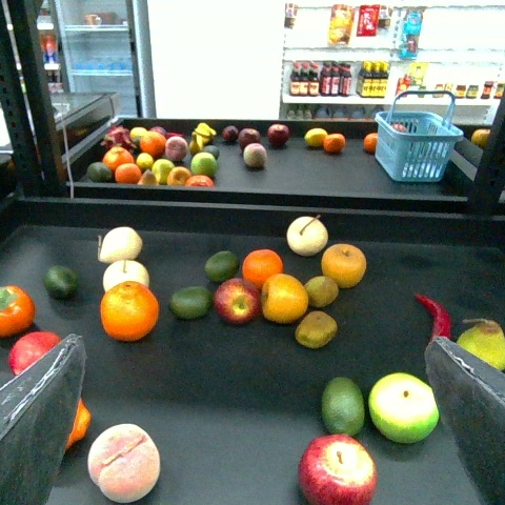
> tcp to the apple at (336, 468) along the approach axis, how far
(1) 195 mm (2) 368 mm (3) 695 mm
(1) 195 mm
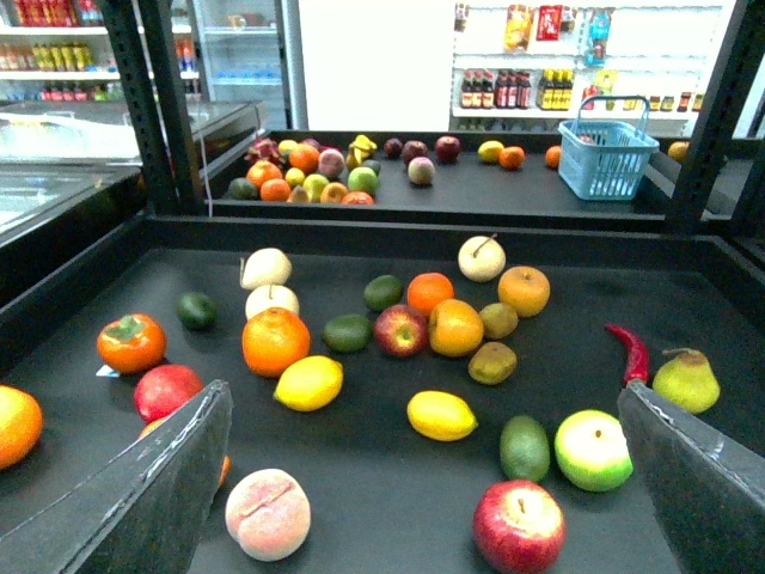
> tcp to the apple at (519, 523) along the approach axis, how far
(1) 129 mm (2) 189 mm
(2) 189 mm
